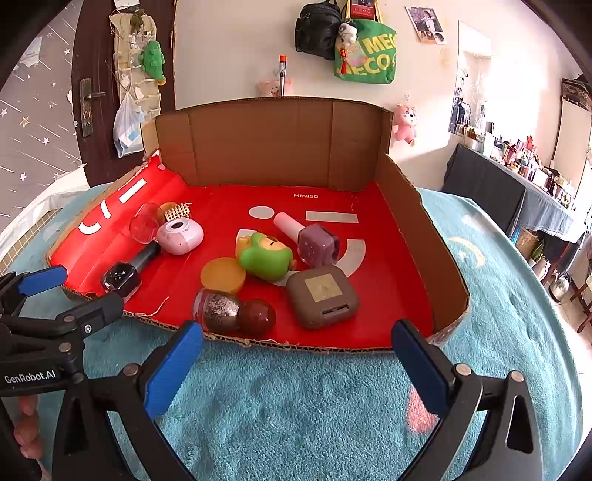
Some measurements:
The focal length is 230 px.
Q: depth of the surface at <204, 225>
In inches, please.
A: 10.0 inches
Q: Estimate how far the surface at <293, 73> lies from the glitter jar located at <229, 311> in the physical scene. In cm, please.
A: 131.9 centimeters
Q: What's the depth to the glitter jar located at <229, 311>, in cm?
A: 14.3 centimeters
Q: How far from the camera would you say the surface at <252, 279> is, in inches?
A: 7.7 inches
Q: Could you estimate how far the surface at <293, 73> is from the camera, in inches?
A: 37.3 inches
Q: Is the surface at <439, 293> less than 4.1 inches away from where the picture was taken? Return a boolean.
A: false
